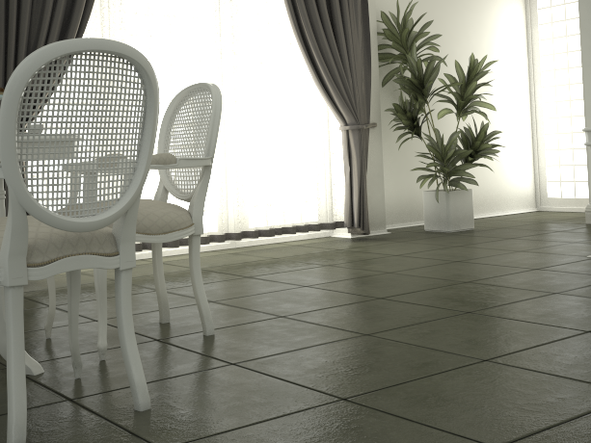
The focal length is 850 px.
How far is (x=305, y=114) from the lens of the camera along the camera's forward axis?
6.82 metres

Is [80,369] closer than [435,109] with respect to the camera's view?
Yes

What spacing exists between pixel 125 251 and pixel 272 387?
0.64 metres

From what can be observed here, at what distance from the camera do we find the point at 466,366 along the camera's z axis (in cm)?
286

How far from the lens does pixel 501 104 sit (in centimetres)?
881

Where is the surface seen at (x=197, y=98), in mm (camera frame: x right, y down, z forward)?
(-433, -541, 3731)

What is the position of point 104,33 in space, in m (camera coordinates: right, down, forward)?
(-1.32, -1.30, 5.82)

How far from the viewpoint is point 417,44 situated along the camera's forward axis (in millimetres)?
8081

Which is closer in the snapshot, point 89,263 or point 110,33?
point 89,263

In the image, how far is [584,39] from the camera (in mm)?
5210

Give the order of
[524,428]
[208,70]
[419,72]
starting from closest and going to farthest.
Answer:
[524,428], [208,70], [419,72]

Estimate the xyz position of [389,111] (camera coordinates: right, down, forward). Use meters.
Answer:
(0.84, -0.98, 7.51)

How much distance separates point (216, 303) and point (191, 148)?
37.7 inches

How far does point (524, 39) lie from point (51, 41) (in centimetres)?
548

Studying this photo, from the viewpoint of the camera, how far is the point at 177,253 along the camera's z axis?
6604mm

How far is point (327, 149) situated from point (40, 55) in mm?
4920

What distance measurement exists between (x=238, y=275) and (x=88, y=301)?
1019mm

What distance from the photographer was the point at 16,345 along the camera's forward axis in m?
2.31

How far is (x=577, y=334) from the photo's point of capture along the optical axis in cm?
323

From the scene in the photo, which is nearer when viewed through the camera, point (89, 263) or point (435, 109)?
point (89, 263)

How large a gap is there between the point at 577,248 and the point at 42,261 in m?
4.29

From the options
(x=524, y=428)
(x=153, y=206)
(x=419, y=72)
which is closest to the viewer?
(x=524, y=428)

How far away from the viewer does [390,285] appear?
15.2ft
